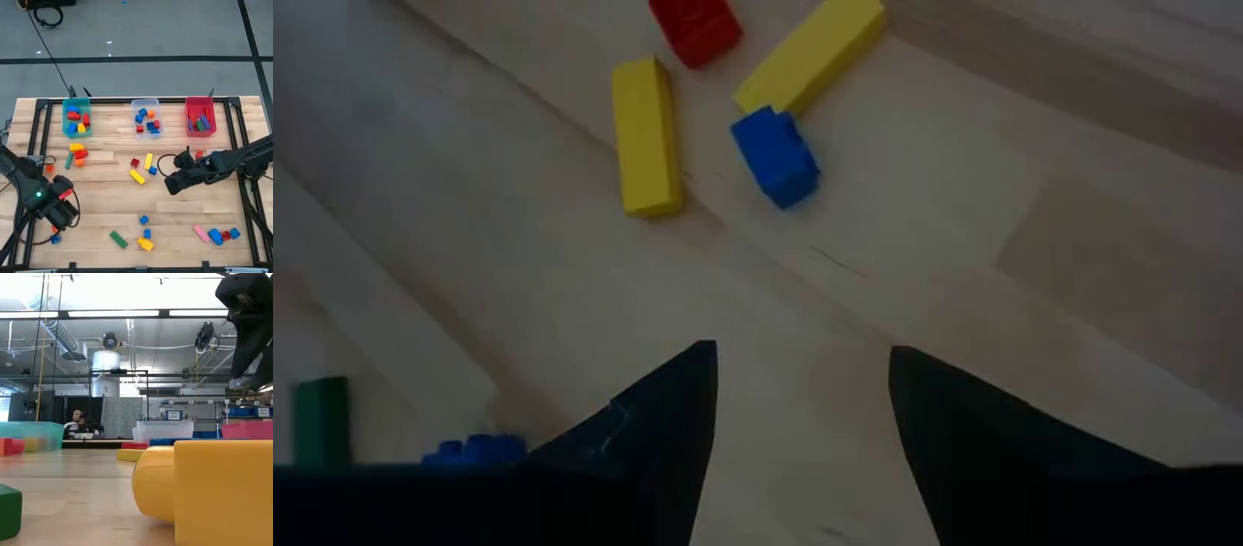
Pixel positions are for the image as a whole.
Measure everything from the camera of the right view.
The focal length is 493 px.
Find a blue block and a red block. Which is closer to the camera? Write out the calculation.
Blue block: pixel (773, 152), depth ≈ 19.2 cm
Red block: pixel (694, 27), depth ≈ 22.1 cm
Comparison: 19.2 < 22.1
Answer: blue block
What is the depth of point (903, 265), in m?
0.205
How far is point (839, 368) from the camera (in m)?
0.207
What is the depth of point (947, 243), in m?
0.201
